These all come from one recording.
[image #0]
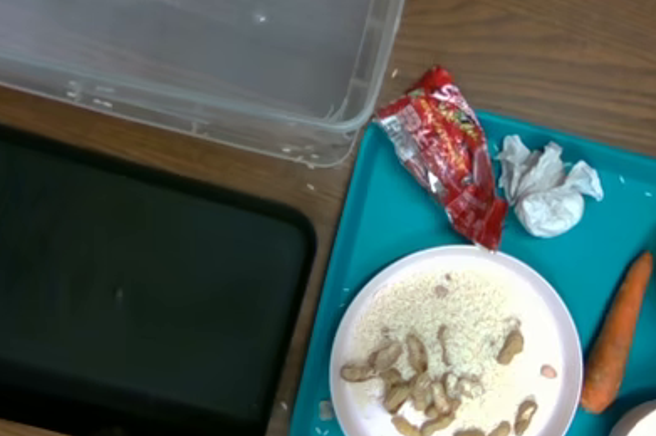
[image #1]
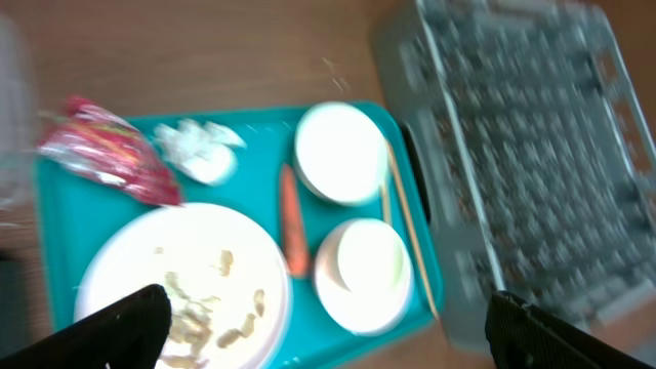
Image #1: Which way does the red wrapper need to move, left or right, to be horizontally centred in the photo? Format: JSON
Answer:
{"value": "right"}
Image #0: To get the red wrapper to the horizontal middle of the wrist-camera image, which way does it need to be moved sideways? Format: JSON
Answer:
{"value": "left"}
